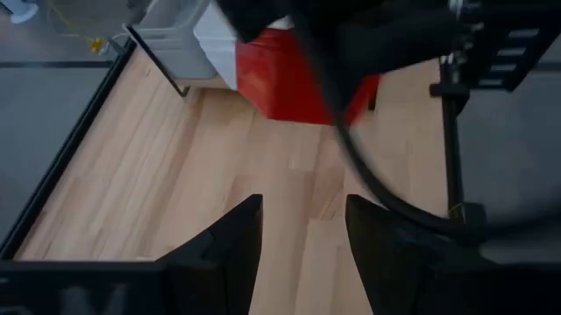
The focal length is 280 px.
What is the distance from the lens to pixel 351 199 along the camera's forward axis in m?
0.10

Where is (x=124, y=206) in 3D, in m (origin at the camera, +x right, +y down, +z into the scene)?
(-0.290, 0.086, 0.516)

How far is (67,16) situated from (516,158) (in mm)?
3630

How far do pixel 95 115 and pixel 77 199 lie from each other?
20.6 cm

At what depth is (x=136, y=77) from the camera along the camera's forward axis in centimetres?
68.4

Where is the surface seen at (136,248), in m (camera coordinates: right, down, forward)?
(-0.245, 0.149, 0.472)

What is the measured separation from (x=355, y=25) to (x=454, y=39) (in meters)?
0.05

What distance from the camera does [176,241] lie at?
0.46 m

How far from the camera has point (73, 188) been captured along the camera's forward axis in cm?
56.1

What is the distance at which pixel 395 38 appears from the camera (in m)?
0.12

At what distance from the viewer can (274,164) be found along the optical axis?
49.4cm

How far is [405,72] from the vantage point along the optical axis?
0.53 meters

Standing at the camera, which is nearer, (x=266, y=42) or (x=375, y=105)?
(x=266, y=42)

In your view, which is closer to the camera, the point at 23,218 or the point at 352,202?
the point at 352,202

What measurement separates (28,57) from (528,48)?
338.4 cm

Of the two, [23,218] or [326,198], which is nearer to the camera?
[326,198]

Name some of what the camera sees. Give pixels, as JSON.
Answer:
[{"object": "red basket", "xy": [285, 83]}, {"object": "dark cable", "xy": [369, 175]}]

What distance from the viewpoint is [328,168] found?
0.47 metres
